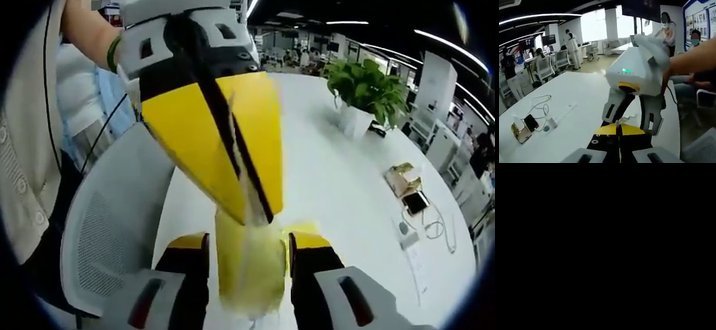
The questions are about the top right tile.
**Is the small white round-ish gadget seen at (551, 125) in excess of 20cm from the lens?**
yep

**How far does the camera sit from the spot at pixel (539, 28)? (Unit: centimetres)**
495cm

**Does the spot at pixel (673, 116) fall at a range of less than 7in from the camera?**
nope

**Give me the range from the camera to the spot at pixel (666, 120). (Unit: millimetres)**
381mm

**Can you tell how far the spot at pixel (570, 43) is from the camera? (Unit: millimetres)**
3252mm

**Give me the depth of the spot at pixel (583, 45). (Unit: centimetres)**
456cm

